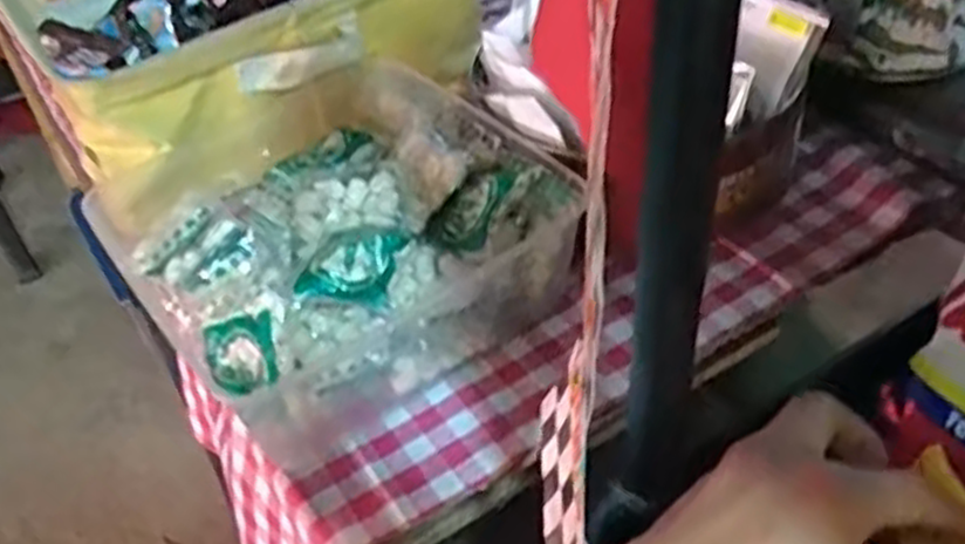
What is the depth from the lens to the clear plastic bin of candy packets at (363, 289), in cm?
47.4
